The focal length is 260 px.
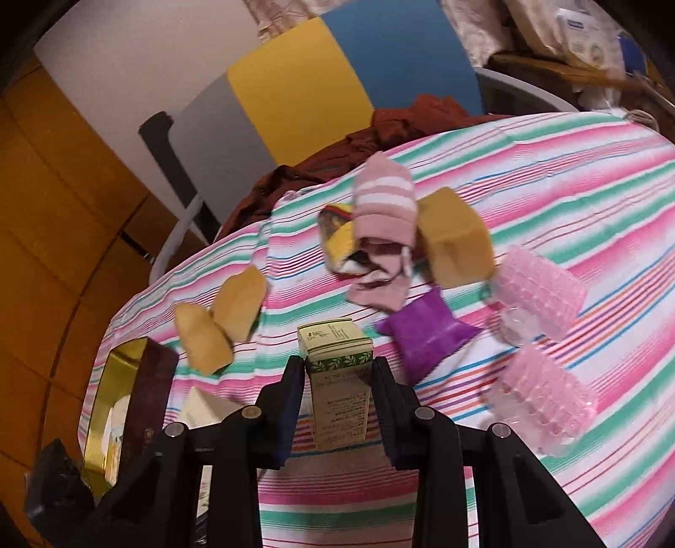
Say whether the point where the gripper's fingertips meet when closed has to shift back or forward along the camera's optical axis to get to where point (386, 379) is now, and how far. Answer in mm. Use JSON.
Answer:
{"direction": "back", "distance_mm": 28}

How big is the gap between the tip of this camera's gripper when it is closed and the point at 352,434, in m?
0.04

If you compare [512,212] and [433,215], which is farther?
[512,212]

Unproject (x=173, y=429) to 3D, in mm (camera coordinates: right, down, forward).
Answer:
(-53, 43, 64)

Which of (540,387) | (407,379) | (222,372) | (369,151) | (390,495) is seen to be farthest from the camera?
(369,151)

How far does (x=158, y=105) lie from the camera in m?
0.74

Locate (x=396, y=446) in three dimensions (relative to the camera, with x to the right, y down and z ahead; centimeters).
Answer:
(1.9, 4.7, 6.9)

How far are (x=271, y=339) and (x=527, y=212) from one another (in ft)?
0.88

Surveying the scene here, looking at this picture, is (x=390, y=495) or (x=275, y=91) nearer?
(x=390, y=495)

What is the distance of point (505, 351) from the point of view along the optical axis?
14.1 cm

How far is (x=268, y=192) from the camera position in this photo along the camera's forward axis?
0.59 m

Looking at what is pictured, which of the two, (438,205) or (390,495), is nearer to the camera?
(390,495)

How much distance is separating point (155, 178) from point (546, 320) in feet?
5.35

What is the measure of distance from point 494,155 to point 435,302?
0.23 m

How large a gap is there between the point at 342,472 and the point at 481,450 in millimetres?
111

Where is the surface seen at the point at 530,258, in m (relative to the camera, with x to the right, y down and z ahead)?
(0.127, -0.024, 0.134)

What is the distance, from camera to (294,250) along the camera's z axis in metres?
0.30

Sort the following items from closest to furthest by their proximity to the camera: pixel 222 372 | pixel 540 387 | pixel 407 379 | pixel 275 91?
pixel 540 387
pixel 407 379
pixel 222 372
pixel 275 91

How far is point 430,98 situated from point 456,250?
0.32 metres

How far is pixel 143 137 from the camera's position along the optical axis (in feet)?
2.57

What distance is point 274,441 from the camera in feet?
0.23

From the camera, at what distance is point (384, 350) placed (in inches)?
7.15

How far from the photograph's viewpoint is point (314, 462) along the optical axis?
151mm

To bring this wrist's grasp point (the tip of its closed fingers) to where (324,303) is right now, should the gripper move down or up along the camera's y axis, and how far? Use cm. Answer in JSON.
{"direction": "up", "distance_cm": 2.9}

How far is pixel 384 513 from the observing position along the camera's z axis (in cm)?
11.3

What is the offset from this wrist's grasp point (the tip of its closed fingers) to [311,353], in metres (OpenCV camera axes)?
(-0.012, -0.011, -0.019)

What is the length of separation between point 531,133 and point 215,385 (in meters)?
0.49
